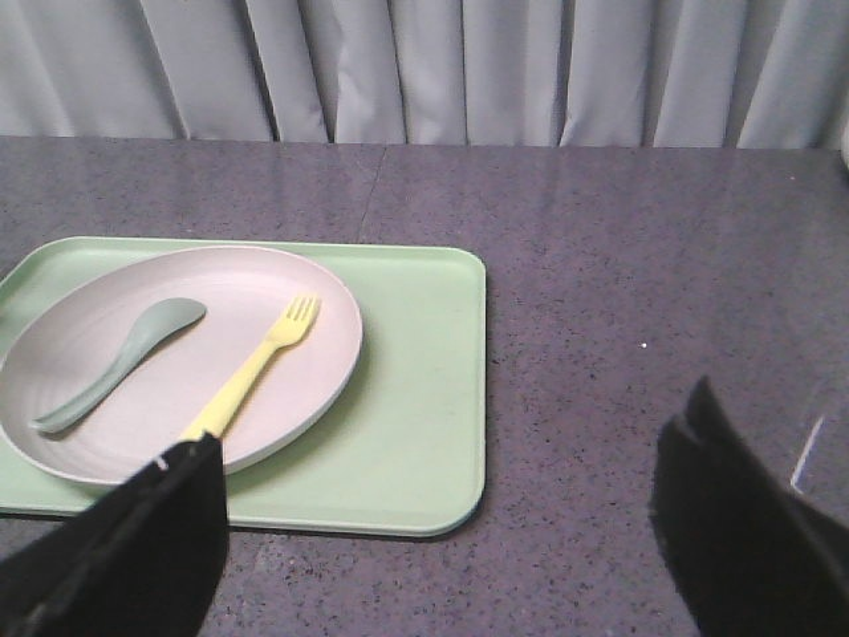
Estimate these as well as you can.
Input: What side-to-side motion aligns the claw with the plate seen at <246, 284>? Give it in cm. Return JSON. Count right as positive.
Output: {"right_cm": -14.0}
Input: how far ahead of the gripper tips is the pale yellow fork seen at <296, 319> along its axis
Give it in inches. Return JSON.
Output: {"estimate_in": 13.2}
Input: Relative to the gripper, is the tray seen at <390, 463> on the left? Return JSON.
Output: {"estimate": true}
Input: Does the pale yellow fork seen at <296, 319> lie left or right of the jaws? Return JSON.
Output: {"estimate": "left"}
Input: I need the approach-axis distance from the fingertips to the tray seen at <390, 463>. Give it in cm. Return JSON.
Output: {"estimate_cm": 22.4}
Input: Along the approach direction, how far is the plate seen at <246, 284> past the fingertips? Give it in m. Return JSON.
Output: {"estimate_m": 0.378}
